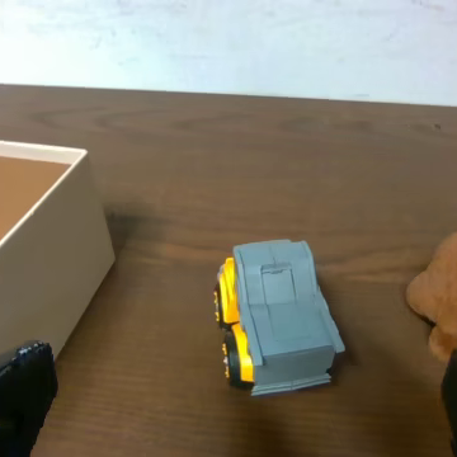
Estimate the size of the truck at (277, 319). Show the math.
Physical size ≈ 8.3 cm
Edge pixels: (264, 242), (289, 389)
Size in the image = √((289 - 264)² + (389 - 242)²) = 149 px
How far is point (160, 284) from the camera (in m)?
0.319
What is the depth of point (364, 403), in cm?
24.8
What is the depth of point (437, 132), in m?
0.517
